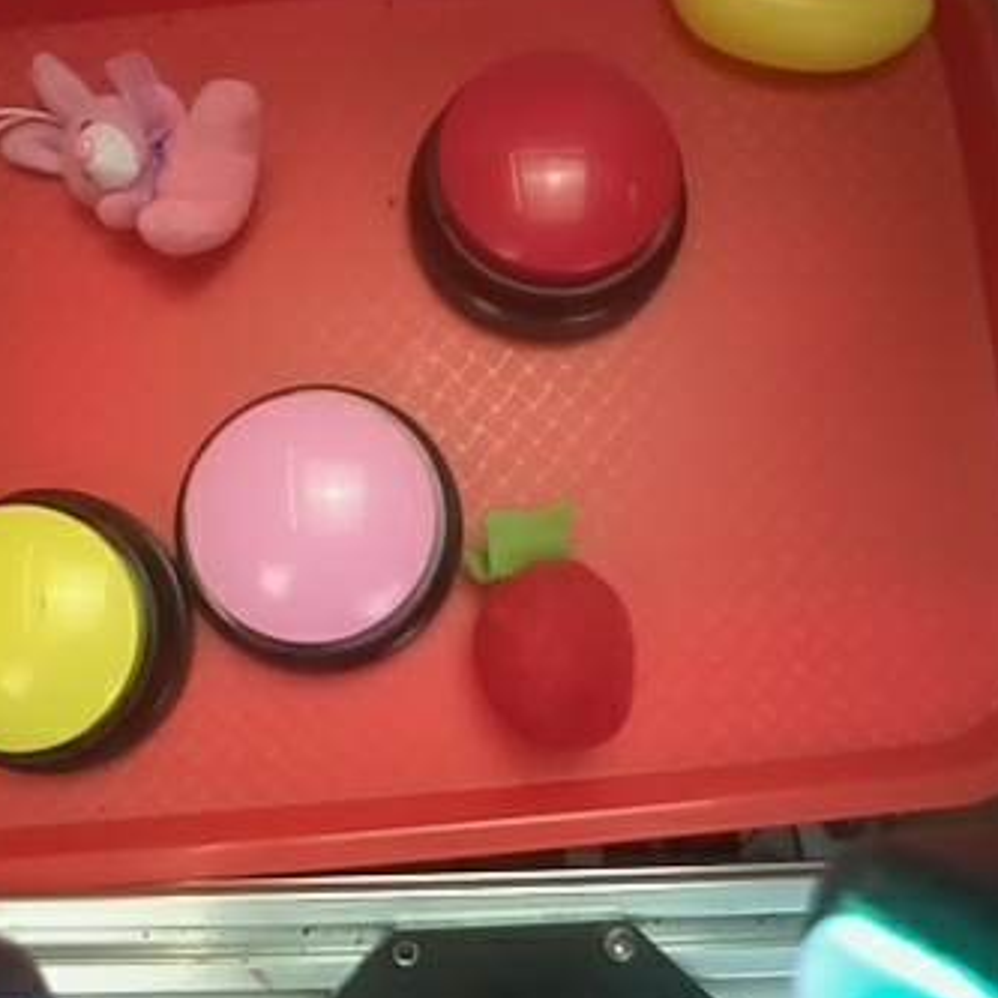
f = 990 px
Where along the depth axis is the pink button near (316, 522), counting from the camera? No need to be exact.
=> 0.28 meters
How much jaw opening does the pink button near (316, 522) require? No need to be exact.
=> 0.08 meters
